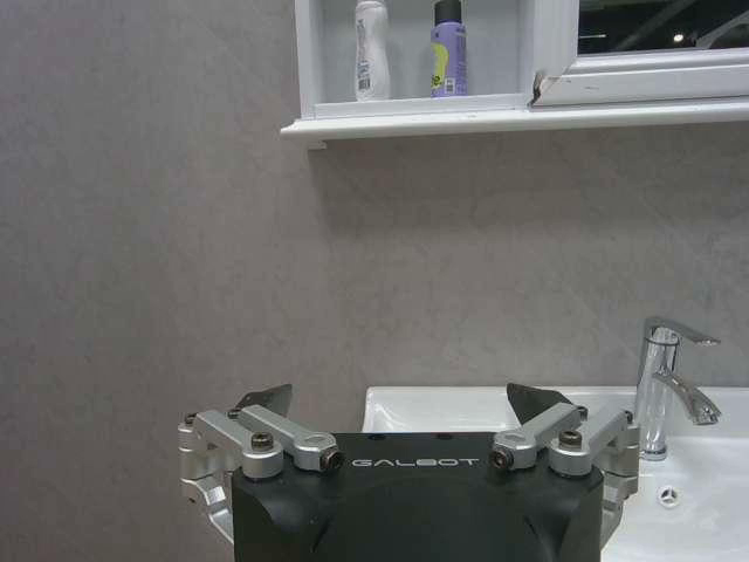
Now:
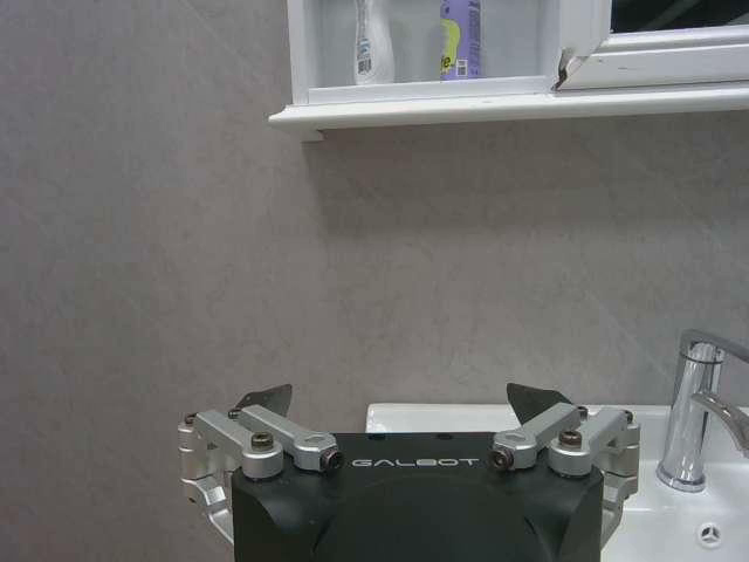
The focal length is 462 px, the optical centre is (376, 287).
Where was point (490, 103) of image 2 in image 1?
[475, 118]
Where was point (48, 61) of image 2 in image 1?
[77, 77]
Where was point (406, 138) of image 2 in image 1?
[401, 147]
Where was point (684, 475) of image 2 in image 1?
[648, 447]
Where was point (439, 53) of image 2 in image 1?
[430, 72]
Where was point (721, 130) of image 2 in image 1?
[680, 140]
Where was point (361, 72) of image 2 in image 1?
[361, 89]
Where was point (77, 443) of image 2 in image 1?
[99, 426]
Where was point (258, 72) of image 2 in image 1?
[268, 87]
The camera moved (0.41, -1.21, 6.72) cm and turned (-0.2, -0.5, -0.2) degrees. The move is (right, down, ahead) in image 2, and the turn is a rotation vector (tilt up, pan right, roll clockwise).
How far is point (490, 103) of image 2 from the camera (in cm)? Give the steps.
Same point in image 1: (475, 118)
Lens distortion: small
With the camera's turn undone = (475, 118) rotated by (0.2, 0.5, 0.2) degrees = (480, 116)
Shift in y = 116 - 103 = 13 px
Pixels from centre = 116 - 287 = -171 px
Depth = (focal length · move down - pixels from centre · move ahead) / shift = (462 · (-1.21) - (-171) · 6.72) / 13 = (-559.02 - (-1149.12)) / 13 = 590.1 / 13 = 45.4 cm
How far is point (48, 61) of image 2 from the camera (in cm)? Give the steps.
Same point in image 1: (77, 77)
Lens distortion: small
With the camera's turn undone = (77, 77) rotated by (0.2, 0.5, 0.2) degrees = (83, 75)
Shift in x = 83 - 48 = 35 px
Pixels from centre = 83 - 376 = -293 px
Depth = (focal length · move right - pixels from centre · move ahead) / shift = (462 · 0.41 - (-293) · 6.72) / 35 = (189.42 - (-1968.96)) / 35 = 2158.38 / 35 = 61.7 cm
